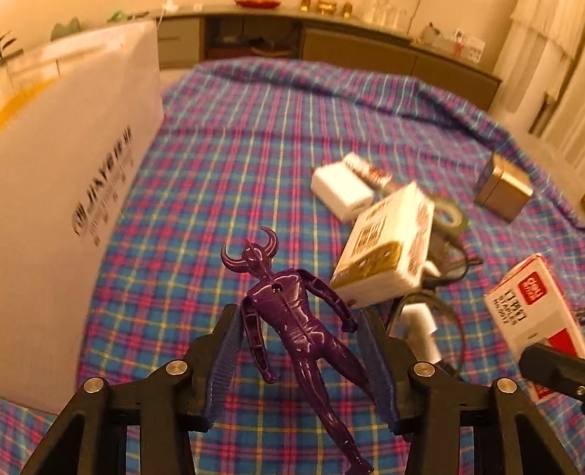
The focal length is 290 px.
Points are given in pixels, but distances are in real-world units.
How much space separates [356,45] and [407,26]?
52.2cm

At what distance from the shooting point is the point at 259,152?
263mm

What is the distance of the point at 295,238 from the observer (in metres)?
0.20

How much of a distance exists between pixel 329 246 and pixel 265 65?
0.991 ft

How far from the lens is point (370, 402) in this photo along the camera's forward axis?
0.443ft

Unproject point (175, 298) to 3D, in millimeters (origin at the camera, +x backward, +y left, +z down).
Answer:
(-162, 70, 37)

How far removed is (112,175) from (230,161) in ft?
0.35

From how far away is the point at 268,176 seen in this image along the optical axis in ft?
0.79

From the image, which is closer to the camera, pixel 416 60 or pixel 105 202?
pixel 105 202

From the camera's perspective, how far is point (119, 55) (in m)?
0.15

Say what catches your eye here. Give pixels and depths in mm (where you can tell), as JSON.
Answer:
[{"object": "white storage container", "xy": [33, 208]}, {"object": "white block", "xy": [343, 191], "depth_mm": 209}]

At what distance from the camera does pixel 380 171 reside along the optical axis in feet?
0.82

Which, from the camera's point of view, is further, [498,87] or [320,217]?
[498,87]

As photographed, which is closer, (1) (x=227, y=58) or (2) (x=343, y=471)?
(2) (x=343, y=471)

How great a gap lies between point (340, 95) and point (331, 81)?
0.129 ft

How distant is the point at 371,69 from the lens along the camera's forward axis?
4.045ft

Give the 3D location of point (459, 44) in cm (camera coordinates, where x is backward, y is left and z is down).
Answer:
(-122.9, -98.1, -114.8)

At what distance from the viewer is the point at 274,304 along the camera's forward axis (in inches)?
4.64
